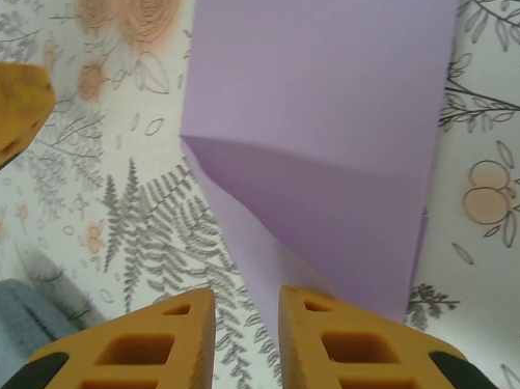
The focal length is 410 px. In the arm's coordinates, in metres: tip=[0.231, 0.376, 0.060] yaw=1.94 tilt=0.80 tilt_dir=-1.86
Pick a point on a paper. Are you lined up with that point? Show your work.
Paper: pixel (325, 10)
Going straight down, the gripper lands at: (337, 267)
Offset right in the image ≈ -0.003 m
Offset up in the image ≈ 0.081 m
Image right, in the arm's axes = (cos(yaw), sin(yaw)) = (cos(1.94), sin(1.94)) = (-0.361, 0.933)
Image up, in the arm's axes = (-sin(yaw), cos(yaw)) = (-0.933, -0.361)
Move = offset right × image right + offset up × image up = -0.003 × (-0.361, 0.933) + 0.081 × (-0.933, -0.361) = (-0.074, -0.032) m
Goal = tip + move = (0.231, 0.376) + (-0.074, -0.032) = (0.157, 0.344) m
Length of the move = √((-0.074)² + (-0.032)²) = 0.081 m
Lined up (within 0.02 m)? 0.081 ≥ 0.02, so no
